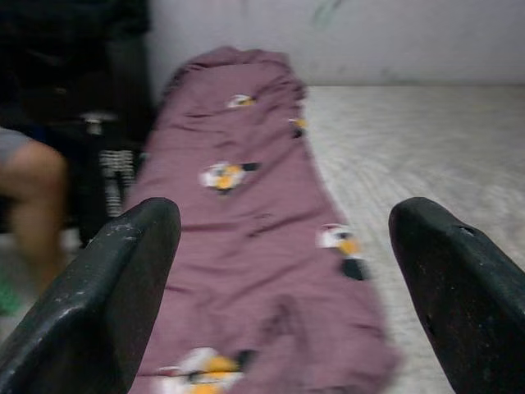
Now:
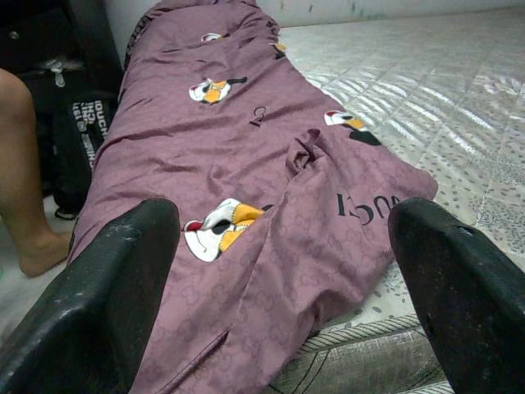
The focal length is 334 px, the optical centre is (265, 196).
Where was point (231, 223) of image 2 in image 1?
[206, 373]
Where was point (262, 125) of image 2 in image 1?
[260, 236]
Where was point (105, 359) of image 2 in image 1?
on the gripper
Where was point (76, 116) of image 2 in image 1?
[103, 163]
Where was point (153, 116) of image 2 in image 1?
hidden
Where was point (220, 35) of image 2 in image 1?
[248, 97]
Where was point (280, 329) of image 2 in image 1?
out of view
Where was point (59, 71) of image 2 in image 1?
[95, 121]
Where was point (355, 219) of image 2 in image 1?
out of view
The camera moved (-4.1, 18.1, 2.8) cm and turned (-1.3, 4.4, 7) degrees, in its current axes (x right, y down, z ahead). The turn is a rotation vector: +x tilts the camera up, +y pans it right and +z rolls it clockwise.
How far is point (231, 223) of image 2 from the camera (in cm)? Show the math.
In image 1: (206, 373)
Lens distortion: small
With the camera's turn undone = (206, 373) rotated by (1.3, -4.4, -7) degrees = (202, 373)
Disparity in y = 373 - 223 = 150 px
Pixels from centre = 373 - 196 = 177 px
Depth = (focal length · move down - pixels from centre · move ahead) / disparity = (334 · 18.1 - 177 · 2.8) / 150 = (6045.4 - 495.6) / 150 = 5549.8 / 150 = 37.0 cm
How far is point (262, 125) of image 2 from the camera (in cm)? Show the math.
In image 1: (260, 236)
Lens distortion: small
With the camera's turn undone = (260, 236) rotated by (1.3, -4.4, -7) degrees = (239, 230)
Disparity in y = 230 - 125 = 105 px
Pixels from centre = 230 - 196 = 34 px
Depth = (focal length · move down - pixels from centre · move ahead) / disparity = (334 · 18.1 - 34 · 2.8) / 105 = (6045.4 - 95.2) / 105 = 5950.2 / 105 = 56.7 cm
